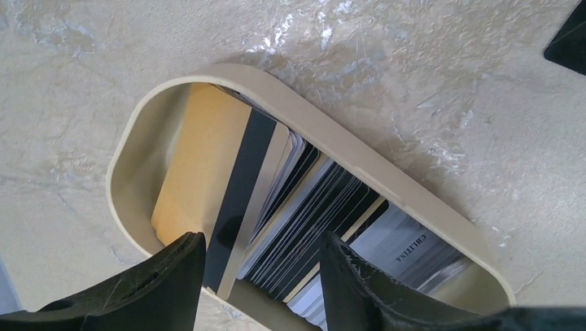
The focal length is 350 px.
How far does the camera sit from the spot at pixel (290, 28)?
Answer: 0.156 metres
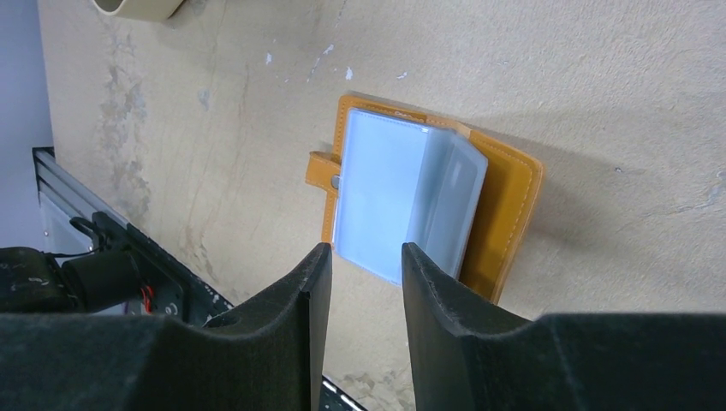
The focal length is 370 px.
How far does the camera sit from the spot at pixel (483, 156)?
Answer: 0.174 metres
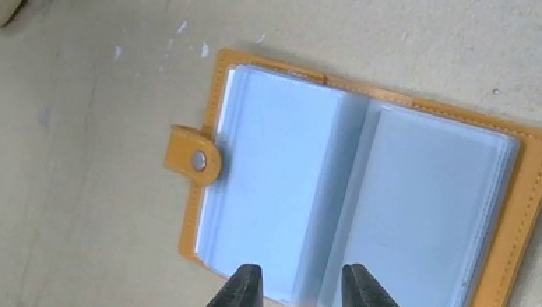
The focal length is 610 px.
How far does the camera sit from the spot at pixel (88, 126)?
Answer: 0.377 metres
